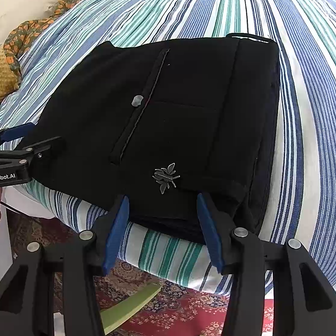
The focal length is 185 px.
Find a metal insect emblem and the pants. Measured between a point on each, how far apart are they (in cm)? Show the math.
Metal insect emblem: pixel (167, 177), depth ≈ 12.0 cm
Pants: pixel (174, 101), depth ≈ 14.3 cm
Gap across the image ≈ 5.8 cm
Depth gap = 14.3 − 12.0 = 2.3 cm
Distance = √(gap across the image² + depth gap²) = √(5.8² + 2.3²) = 6.2 cm
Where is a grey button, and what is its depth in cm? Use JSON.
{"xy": [136, 101], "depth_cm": 15.3}
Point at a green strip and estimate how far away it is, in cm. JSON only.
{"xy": [128, 306], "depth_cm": 30.0}
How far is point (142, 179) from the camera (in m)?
0.126
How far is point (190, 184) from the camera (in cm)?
11.3
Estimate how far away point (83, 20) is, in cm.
60.4
